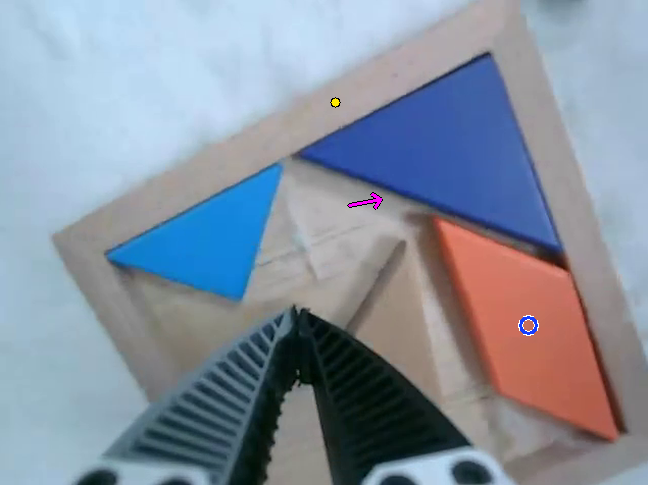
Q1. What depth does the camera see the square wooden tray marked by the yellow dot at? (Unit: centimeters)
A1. approx. 10.6 cm

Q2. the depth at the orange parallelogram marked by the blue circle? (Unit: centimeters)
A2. approx. 11.3 cm

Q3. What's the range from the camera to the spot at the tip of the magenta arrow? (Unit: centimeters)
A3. approx. 11.6 cm

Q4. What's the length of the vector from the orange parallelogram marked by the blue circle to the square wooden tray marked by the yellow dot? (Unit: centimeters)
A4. approx. 7.1 cm

